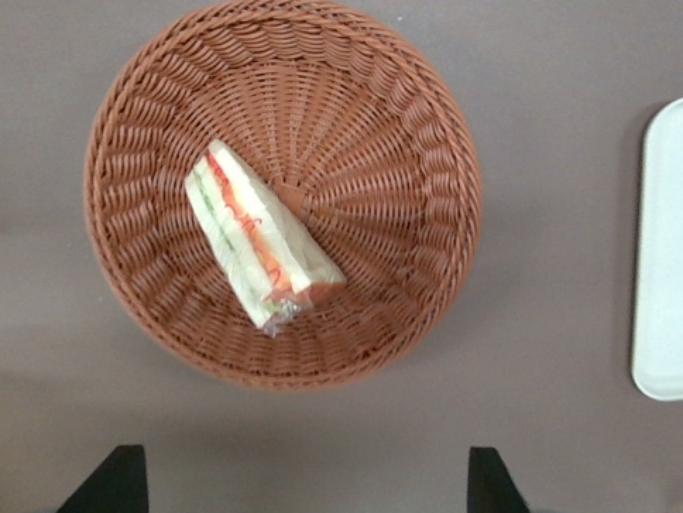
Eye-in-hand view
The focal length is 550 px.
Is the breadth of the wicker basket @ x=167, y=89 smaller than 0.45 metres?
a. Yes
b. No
a. Yes

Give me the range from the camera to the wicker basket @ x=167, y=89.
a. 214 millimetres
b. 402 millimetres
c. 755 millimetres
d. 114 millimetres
b. 402 millimetres

